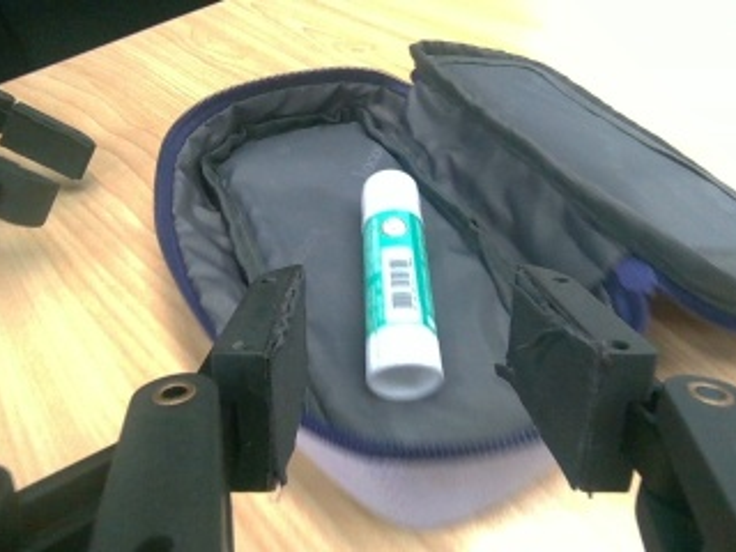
Am I right that the glue stick is wider than 1 cm? Reply YES or NO.
YES
whats closer to the camera the glue stick or the unzipped pencil case
The glue stick
From the unzipped pencil case seen at x=261, y=187, how far is the glue stick seen at x=399, y=277 in cm?
Approx. 10.4 cm
